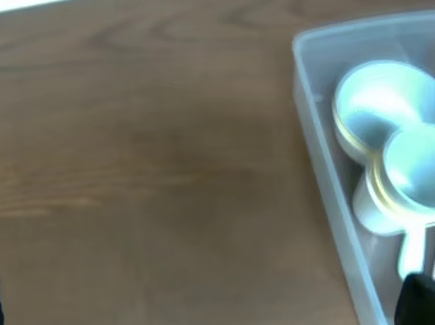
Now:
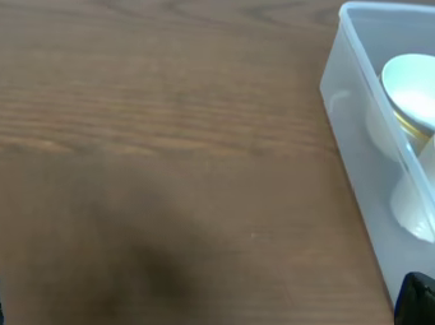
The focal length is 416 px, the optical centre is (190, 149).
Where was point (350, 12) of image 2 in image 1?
[303, 45]
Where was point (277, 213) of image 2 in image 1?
[261, 227]
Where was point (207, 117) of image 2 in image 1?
[200, 148]
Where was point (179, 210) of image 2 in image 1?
[186, 239]
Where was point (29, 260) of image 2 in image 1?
[90, 296]
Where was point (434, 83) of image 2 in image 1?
[392, 83]
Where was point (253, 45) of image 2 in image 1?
[234, 59]
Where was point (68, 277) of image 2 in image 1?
[117, 304]
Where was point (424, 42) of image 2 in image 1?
[380, 47]
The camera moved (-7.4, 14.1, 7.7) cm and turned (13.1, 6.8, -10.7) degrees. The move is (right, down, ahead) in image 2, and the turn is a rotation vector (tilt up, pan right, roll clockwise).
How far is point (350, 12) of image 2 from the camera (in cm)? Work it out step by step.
Match in image 1: (303, 45)
Lens distortion: small
With the camera's turn undone = (303, 45) rotated by (-13.1, -6.8, 10.7) degrees = (257, 160)
Parallax in y = 160 - 12 = 148 px
Pixels from centre = 160 - 149 = 11 px
Depth = (focal length × move down - pixels from centre × move ahead) / parallax = (416 × 14.1 - 11 × 7.7) / 148 = (5865.6 - 84.7) / 148 = 5780.9 / 148 = 39.1 cm
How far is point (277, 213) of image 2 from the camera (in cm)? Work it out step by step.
Match in image 1: (261, 227)
Lens distortion: small
With the camera's turn undone = (261, 227) rotated by (-13.1, -6.8, 10.7) degrees = (189, 338)
Parallax in y = 338 - 213 = 125 px
Pixels from centre = 338 - 149 = 189 px
Depth = (focal length × move down - pixels from centre × move ahead) / parallax = (416 × 14.1 - 189 × 7.7) / 125 = (5865.6 - 1455.3) / 125 = 4410.3 / 125 = 35.3 cm
